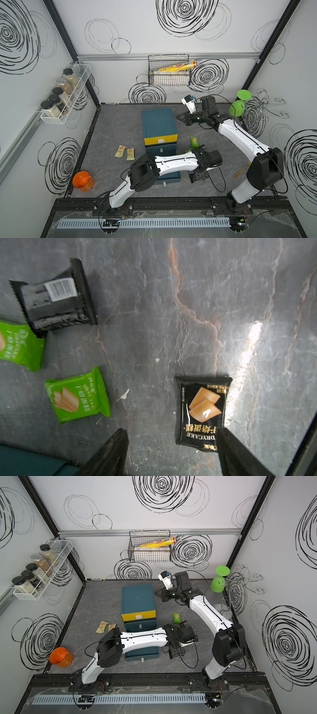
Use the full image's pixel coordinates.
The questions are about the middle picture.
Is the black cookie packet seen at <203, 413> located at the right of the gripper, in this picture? Yes
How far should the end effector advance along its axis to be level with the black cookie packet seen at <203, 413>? 3 centimetres
